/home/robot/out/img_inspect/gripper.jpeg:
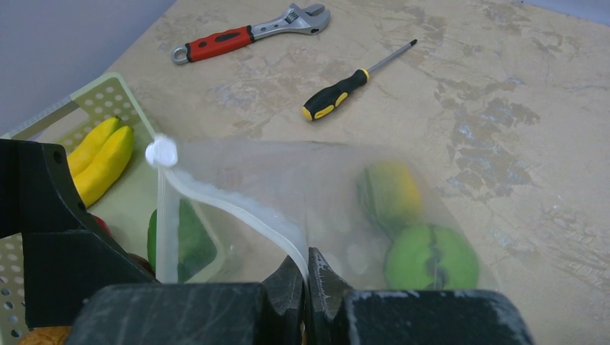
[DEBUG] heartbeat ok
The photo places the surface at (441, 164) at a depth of thirty-seven centimetres.
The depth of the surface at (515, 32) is forty-three centimetres.
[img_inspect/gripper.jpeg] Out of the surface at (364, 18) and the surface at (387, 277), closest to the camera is the surface at (387, 277).
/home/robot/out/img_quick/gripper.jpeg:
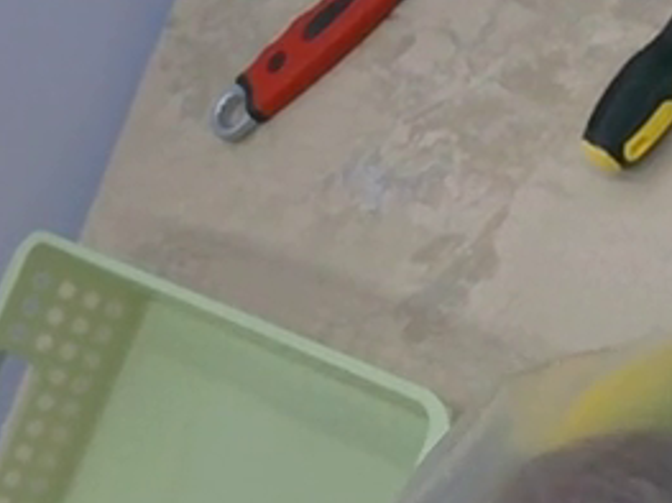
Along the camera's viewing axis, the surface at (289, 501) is fifty-two centimetres out.
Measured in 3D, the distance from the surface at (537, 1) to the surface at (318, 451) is twenty-four centimetres.
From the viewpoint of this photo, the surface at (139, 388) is sixty-one centimetres away.
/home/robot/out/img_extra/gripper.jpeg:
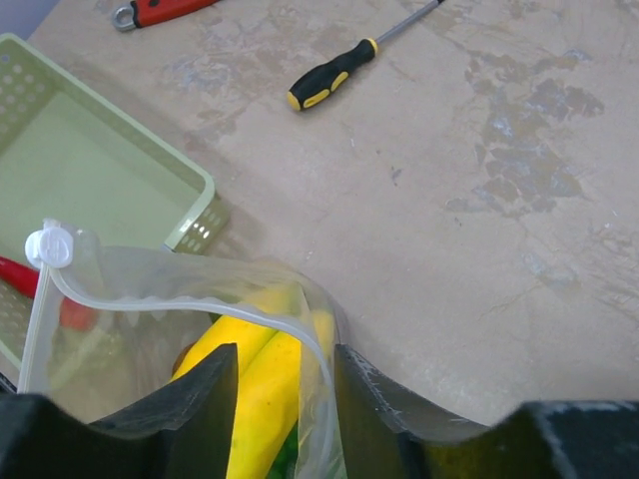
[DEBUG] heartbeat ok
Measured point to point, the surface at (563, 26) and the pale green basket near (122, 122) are forty-four centimetres apart.
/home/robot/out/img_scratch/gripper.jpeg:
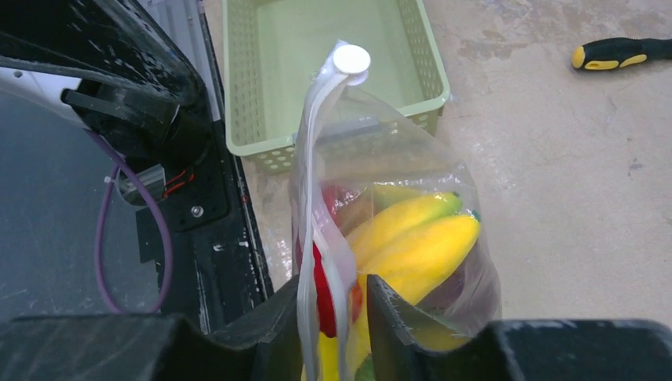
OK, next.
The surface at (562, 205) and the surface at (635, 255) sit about seven centimetres from each other.
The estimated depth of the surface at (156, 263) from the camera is thirty-nine centimetres.
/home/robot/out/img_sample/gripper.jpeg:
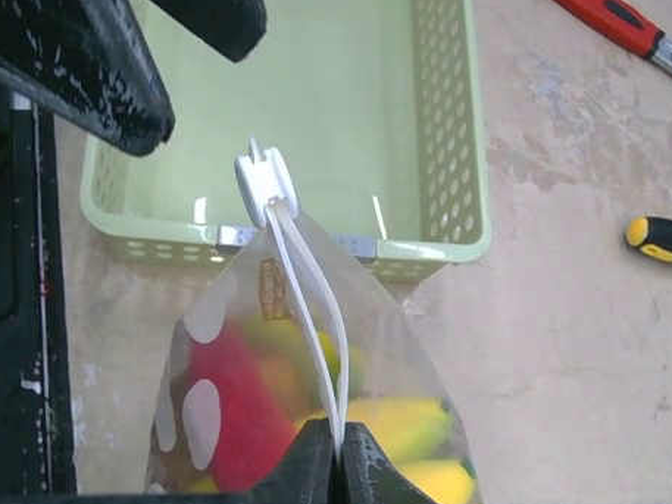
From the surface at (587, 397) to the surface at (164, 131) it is thirty-seven centimetres.
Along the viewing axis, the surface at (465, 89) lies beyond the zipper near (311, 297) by twenty-five centimetres.
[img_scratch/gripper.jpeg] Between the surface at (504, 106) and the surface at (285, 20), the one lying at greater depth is the surface at (285, 20).
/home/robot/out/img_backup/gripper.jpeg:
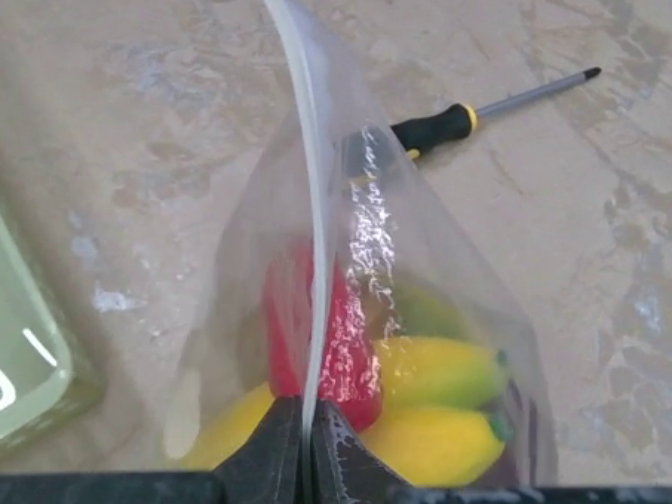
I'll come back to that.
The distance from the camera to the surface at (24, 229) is thirty-six centimetres.
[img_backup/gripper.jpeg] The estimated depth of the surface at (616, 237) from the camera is thirty-eight centimetres.
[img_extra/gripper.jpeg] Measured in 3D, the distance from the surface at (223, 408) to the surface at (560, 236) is thirty-six centimetres.
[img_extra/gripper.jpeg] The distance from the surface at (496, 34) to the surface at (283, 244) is thirty centimetres.
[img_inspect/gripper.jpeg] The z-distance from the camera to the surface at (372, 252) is thirty-four centimetres.
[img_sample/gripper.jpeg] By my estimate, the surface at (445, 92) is forty-one centimetres from the camera.
